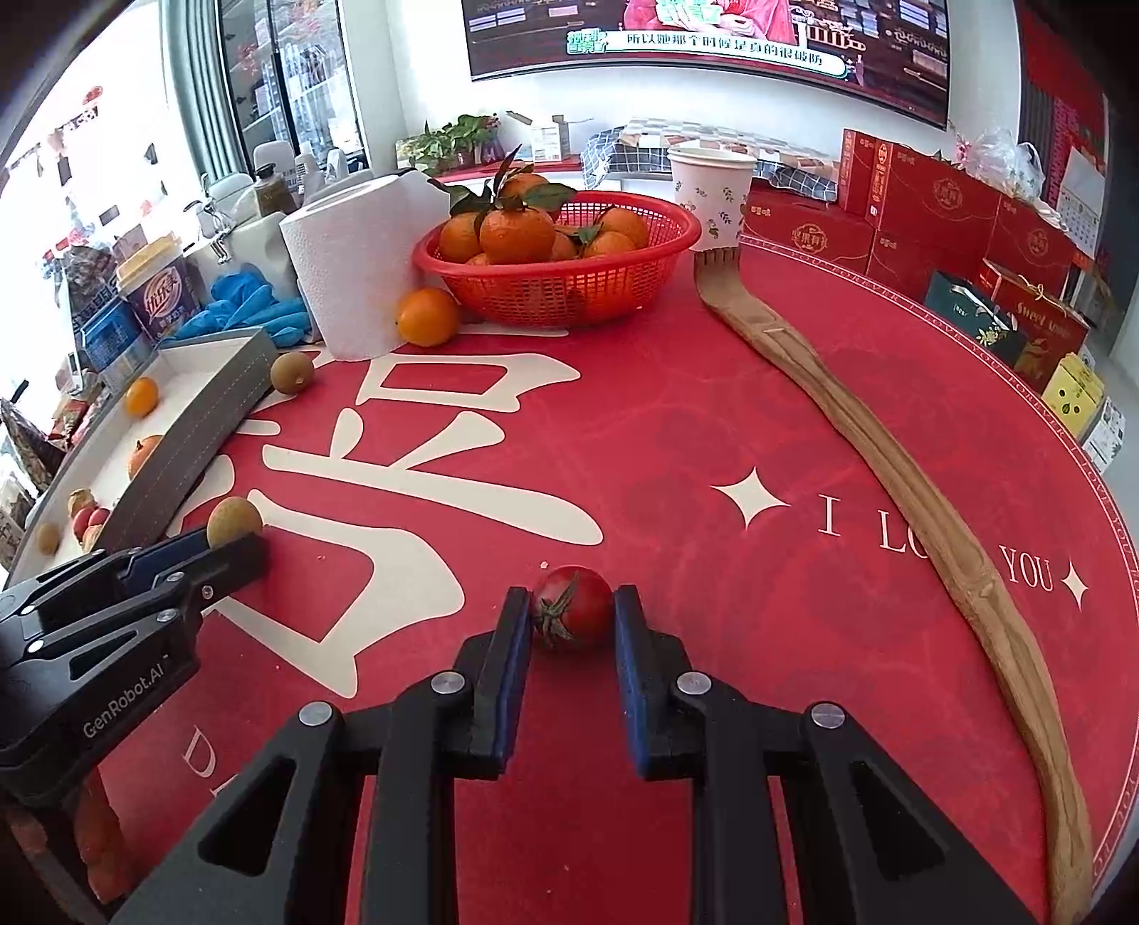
**Depth from the camera, the red cherry tomato located at [571, 602] as reference: is the white paper-towel roll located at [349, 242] farther or closer?**
farther

**Taking the red cherry tomato located at [571, 602] as the fixed target, in which direction, right or left, must the white paper-towel roll travel within the frame?**
right

**To get the white paper-towel roll onto the red cherry tomato located at [571, 602], is the required image direction down or up?**
down

**Is the red cherry tomato located at [571, 602] less wide than 1 centimeter? Write 1 for yes and 0 for no.**
0

